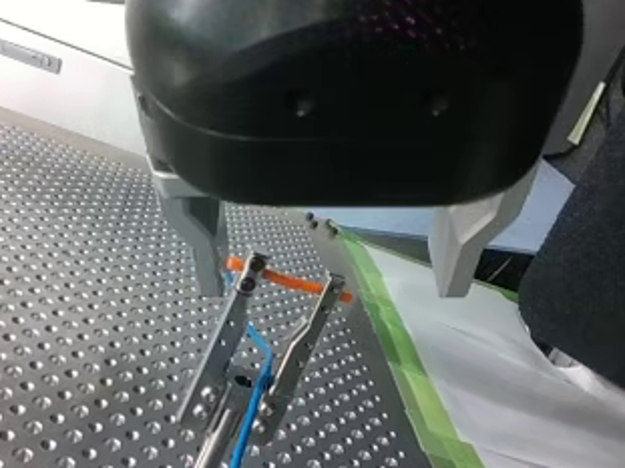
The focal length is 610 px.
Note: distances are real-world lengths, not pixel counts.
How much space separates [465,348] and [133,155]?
47.3 centimetres

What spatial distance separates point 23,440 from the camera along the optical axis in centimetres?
29.0

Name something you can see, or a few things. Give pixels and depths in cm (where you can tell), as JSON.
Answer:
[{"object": "orange-tipped clip", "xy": [234, 324], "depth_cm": 17.9}, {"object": "blue cable", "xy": [254, 408]}]

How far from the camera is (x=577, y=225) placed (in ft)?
2.747

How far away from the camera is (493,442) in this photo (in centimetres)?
48.5

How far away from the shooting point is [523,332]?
2.784ft

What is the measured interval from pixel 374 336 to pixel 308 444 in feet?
0.677

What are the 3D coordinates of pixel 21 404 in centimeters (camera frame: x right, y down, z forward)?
(-15.2, 8.9, 31.2)

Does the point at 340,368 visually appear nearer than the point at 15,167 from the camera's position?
Yes

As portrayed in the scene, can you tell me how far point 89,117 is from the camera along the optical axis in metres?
1.111

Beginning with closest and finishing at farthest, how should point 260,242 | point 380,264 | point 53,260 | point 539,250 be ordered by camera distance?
point 53,260
point 260,242
point 380,264
point 539,250

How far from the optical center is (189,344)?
429 mm

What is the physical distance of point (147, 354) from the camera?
15.80 inches

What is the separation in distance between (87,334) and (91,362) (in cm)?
3.0

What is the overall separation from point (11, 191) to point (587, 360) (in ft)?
2.323

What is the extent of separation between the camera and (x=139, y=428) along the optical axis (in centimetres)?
33.2

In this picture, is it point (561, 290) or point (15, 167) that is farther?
point (561, 290)

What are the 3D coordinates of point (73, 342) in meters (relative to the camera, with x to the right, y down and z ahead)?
(-0.150, 0.068, 0.377)
